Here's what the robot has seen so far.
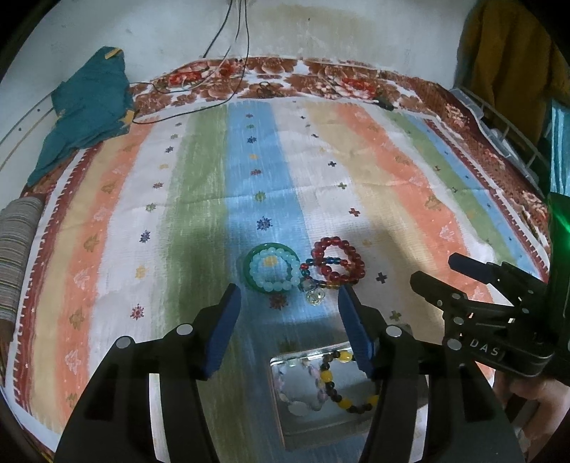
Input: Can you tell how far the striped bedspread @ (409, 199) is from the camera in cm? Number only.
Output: 36.9
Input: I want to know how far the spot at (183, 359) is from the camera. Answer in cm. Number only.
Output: 6.1
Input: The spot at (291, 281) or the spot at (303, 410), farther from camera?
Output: spot at (291, 281)
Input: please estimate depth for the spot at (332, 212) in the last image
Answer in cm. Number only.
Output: 33.4
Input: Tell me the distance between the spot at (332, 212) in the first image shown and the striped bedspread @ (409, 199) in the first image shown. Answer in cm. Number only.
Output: 16.9
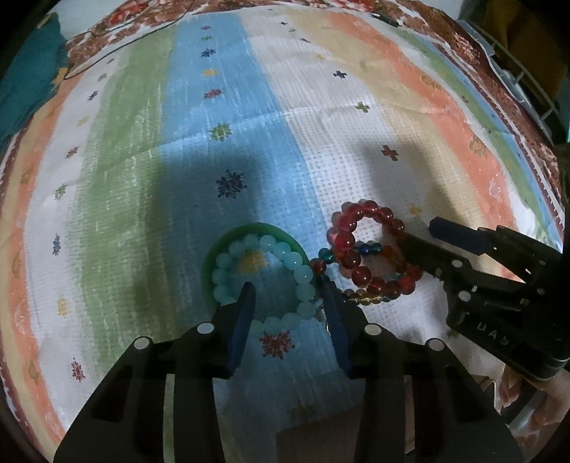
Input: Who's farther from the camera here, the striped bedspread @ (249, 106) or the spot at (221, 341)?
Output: striped bedspread @ (249, 106)
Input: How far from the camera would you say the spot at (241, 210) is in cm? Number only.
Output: 15.2
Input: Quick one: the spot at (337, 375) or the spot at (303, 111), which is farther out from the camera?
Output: spot at (303, 111)
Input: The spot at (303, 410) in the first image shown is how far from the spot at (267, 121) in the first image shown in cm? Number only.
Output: 56.3
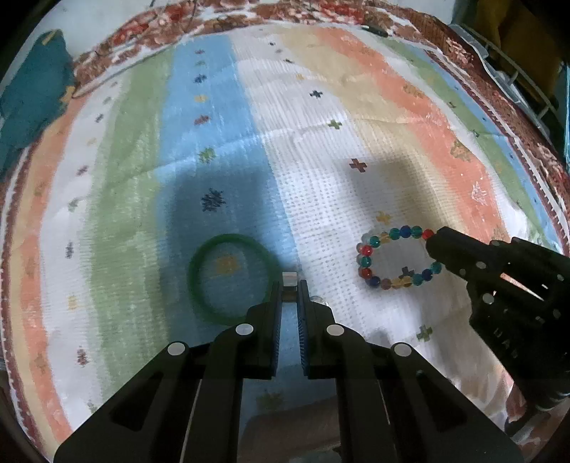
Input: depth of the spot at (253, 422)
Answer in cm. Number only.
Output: 12.4
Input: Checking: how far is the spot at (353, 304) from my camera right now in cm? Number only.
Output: 16.3
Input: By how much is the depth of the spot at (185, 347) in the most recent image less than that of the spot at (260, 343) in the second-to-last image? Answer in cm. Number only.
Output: 6.5
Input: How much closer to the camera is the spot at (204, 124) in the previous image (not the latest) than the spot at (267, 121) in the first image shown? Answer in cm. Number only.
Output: 31.9
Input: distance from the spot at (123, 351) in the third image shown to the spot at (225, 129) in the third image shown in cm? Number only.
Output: 24.4
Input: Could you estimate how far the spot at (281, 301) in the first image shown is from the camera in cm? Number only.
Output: 25.6
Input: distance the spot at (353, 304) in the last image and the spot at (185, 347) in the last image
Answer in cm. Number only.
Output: 13.3
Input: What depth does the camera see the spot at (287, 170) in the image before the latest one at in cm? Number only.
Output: 16.1
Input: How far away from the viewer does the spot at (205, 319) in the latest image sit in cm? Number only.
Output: 15.2
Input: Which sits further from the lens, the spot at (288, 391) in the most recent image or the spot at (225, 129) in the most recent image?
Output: spot at (225, 129) in the most recent image
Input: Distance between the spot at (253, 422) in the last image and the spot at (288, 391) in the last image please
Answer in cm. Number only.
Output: 4.2
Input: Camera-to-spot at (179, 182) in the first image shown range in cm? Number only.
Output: 35.3
